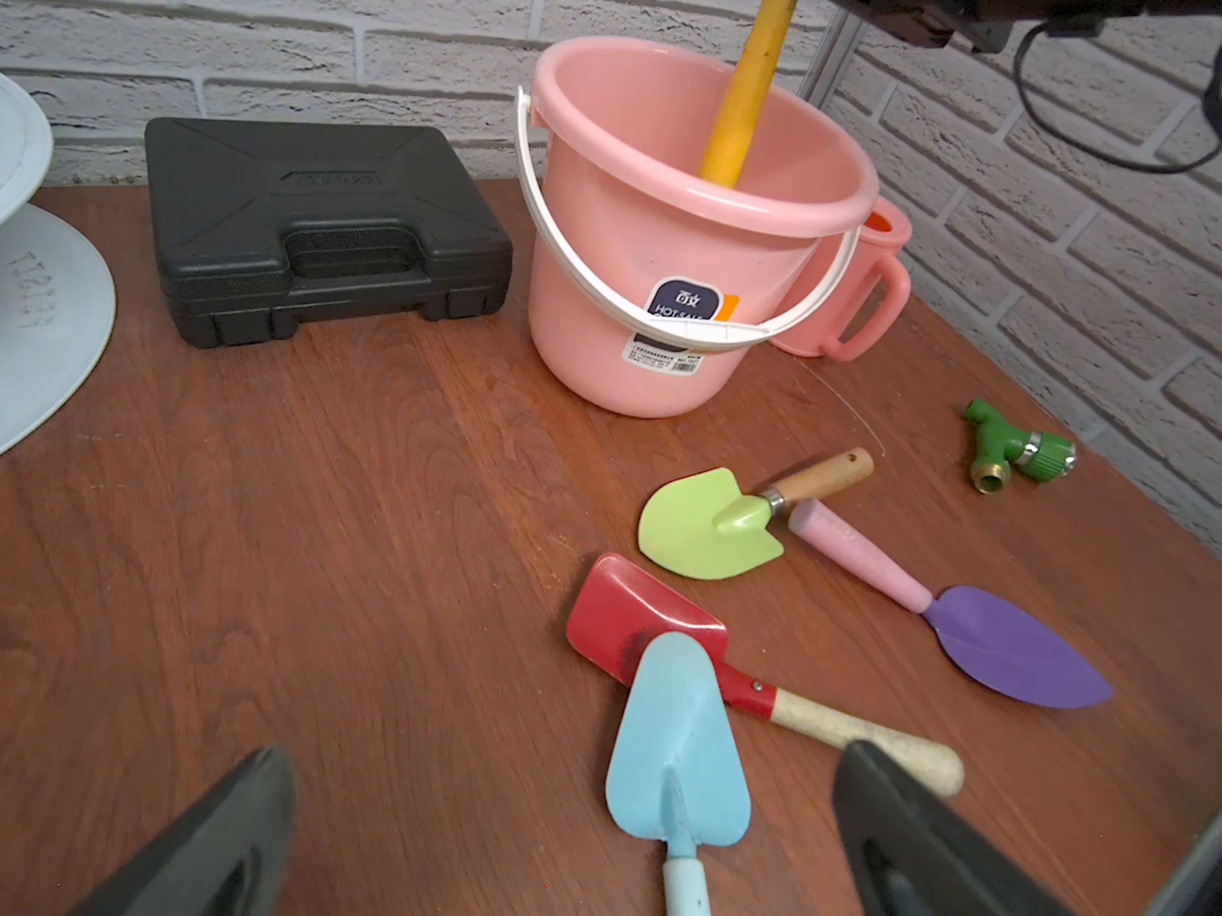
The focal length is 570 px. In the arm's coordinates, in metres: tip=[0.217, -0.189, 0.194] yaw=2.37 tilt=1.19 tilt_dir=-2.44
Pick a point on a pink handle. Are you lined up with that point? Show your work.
Pink handle: at (865, 557)
Going straight down, the gripper lands at: (454, 879)
Gap right in the picture ≈ 0.241 m
Gap up in the picture ≈ 0.161 m
Picture right, in the arm's axes = (cos(yaw), sin(yaw)) = (cos(2.37), sin(2.37)) = (-0.717, 0.697)
Picture up, in the arm's axes = (-sin(yaw), cos(yaw)) = (-0.697, -0.717)
Move = gap right * picture right + gap up * picture up = 0.241 * (-0.717, 0.697) + 0.161 * (-0.697, -0.717) = (-0.285, 0.053) m
Target = tip + move = (0.217, -0.189) + (-0.285, 0.053) = (-0.068, -0.136) m
Length of the move = sqrt((-0.285)^2 + 0.053^2) = 0.290 m
Lined up (within 0.02 m)? 0.290 >= 0.02, so no
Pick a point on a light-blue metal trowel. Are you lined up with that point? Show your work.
Light-blue metal trowel: at (677, 753)
Going straight down, the gripper lands at: (454, 879)
Gap right in the picture ≈ 0.100 m
Gap up in the picture ≈ 0.047 m
Picture right, in the arm's axes = (cos(yaw), sin(yaw)) = (cos(2.37), sin(2.37)) = (-0.717, 0.697)
Picture up, in the arm's axes = (-sin(yaw), cos(yaw)) = (-0.697, -0.717)
Move = gap right * picture right + gap up * picture up = 0.100 * (-0.717, 0.697) + 0.047 * (-0.697, -0.717) = (-0.104, 0.036) m
Target = tip + move = (0.217, -0.189) + (-0.104, 0.036) = (0.113, -0.153) m
Length of the move = sqrt((-0.104)^2 + 0.036^2) = 0.110 m
Lined up (within 0.02 m)? 0.110 >= 0.02, so no
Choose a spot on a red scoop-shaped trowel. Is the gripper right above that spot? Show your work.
Red scoop-shaped trowel: at (637, 612)
Going straight down, the gripper lands at: (454, 879)
Gap right in the picture ≈ 0.086 m
Gap up in the picture ≈ 0.114 m
Picture right, in the arm's axes = (cos(yaw), sin(yaw)) = (cos(2.37), sin(2.37)) = (-0.717, 0.697)
Picture up, in the arm's axes = (-sin(yaw), cos(yaw)) = (-0.697, -0.717)
Move = gap right * picture right + gap up * picture up = 0.086 * (-0.717, 0.697) + 0.114 * (-0.697, -0.717) = (-0.141, -0.022) m
Target = tip + move = (0.217, -0.189) + (-0.141, -0.022) = (0.076, -0.211) m
Length of the move = sqrt((-0.141)^2 + (-0.022)^2) = 0.143 m
Lined up (within 0.02 m)? 0.143 >= 0.02, so no
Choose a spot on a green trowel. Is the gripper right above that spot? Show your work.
Green trowel: at (699, 523)
Going straight down, the gripper lands at: (454, 879)
Gap right in the picture ≈ 0.138 m
Gap up in the picture ≈ 0.183 m
Picture right, in the arm's axes = (cos(yaw), sin(yaw)) = (cos(2.37), sin(2.37)) = (-0.717, 0.697)
Picture up, in the arm's axes = (-sin(yaw), cos(yaw)) = (-0.697, -0.717)
Move = gap right * picture right + gap up * picture up = 0.138 * (-0.717, 0.697) + 0.183 * (-0.697, -0.717) = (-0.226, -0.035) m
Target = tip + move = (0.217, -0.189) + (-0.226, -0.035) = (-0.009, -0.224) m
Length of the move = sqrt((-0.226)^2 + (-0.035)^2) = 0.229 m
Lined up (within 0.02 m)? 0.229 >= 0.02, so no
